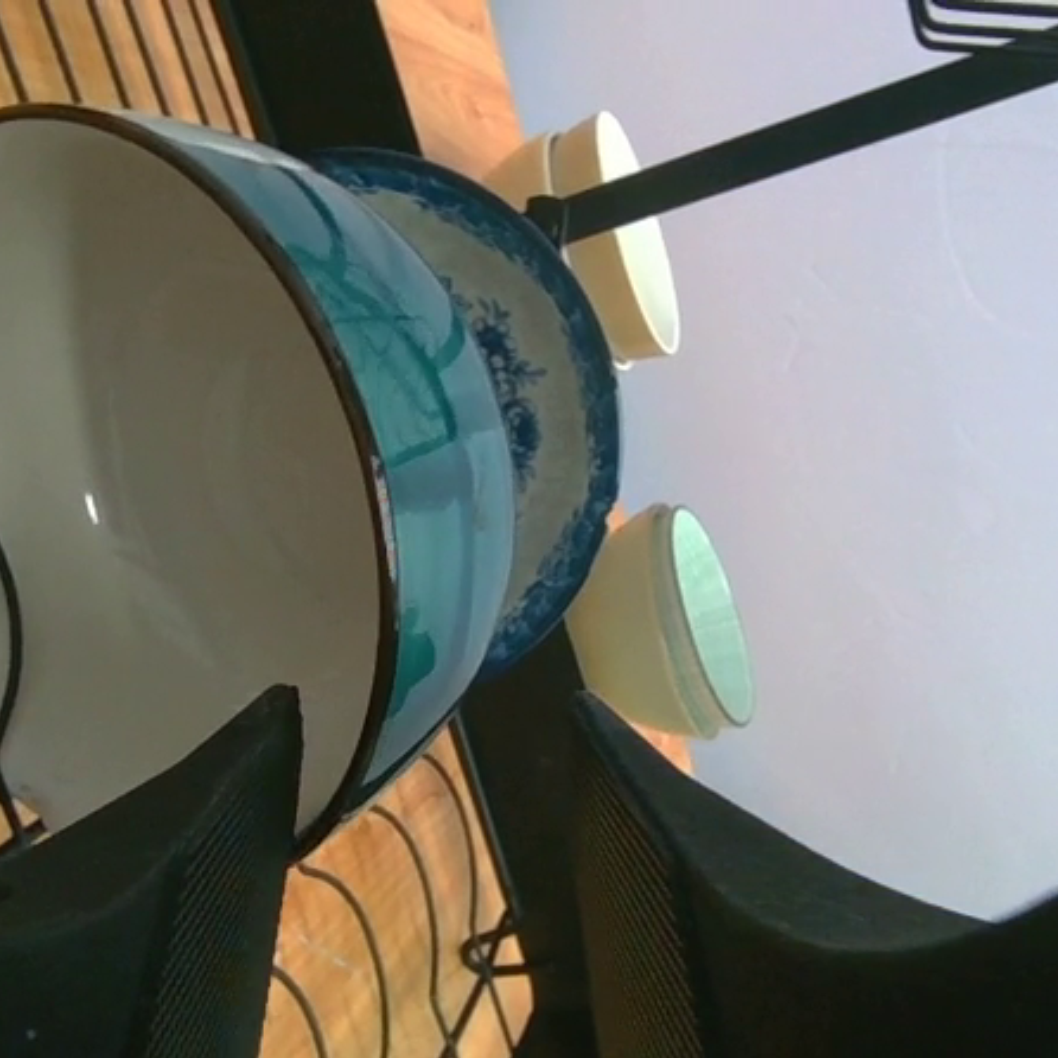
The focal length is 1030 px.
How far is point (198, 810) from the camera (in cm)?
9.5
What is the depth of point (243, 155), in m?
0.133
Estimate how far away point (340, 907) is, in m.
0.300
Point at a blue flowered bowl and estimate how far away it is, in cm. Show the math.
Pixel: (501, 271)
Edge pixels: (429, 162), (574, 597)
Span in the image = √((574 - 429)² + (597 - 162)²) = 459 px
Real span ≈ 9.5 cm
Distance from the camera = focal length × real span / span in the image = 1030 × 9.5 / 459 = 21.3 cm
